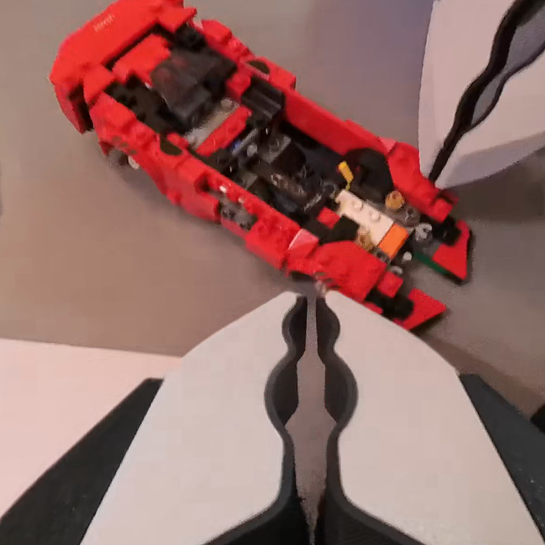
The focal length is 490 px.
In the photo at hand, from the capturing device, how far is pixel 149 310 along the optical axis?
18.7 centimetres

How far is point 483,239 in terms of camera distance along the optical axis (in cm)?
20.8

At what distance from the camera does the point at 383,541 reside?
62 mm

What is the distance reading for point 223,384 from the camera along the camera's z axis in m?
0.094

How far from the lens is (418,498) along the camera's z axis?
0.066 m

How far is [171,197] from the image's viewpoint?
0.664ft

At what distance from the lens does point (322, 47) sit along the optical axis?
255 mm

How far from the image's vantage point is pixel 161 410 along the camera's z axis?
0.088 metres

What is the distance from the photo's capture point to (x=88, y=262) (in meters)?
0.195
